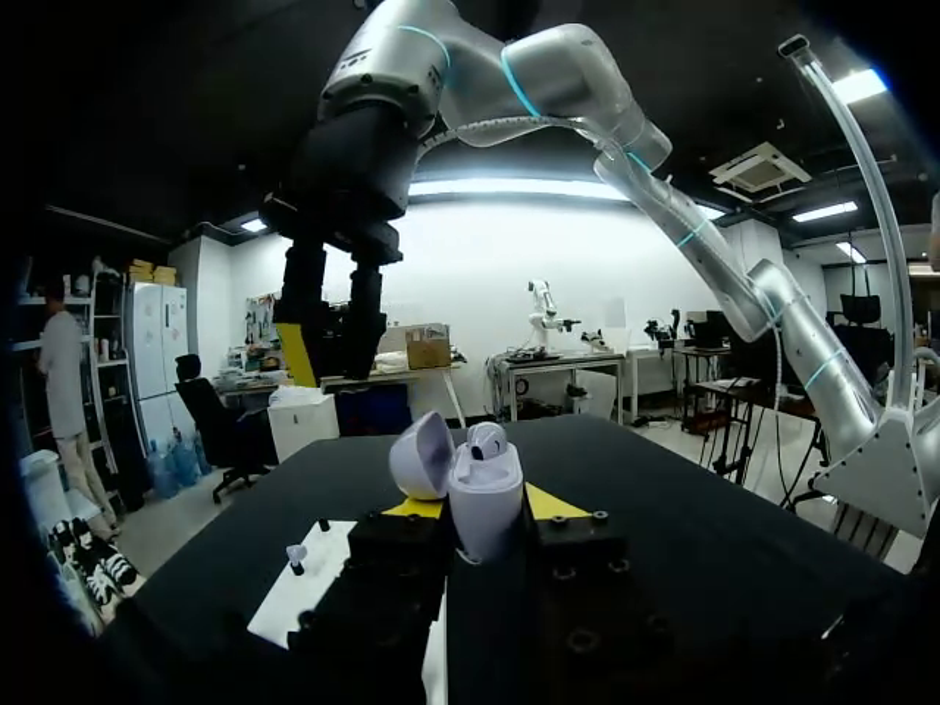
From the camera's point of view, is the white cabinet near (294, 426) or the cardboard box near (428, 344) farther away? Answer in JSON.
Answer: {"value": "cardboard box"}
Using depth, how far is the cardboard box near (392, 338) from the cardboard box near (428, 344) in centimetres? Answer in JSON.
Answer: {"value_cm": 66.4}
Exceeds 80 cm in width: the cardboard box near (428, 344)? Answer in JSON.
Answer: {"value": false}
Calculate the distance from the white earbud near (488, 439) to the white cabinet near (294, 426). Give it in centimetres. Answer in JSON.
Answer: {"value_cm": 225.0}
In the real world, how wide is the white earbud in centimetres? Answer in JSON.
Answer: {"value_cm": 1.3}
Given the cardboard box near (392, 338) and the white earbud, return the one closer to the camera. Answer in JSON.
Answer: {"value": "white earbud"}
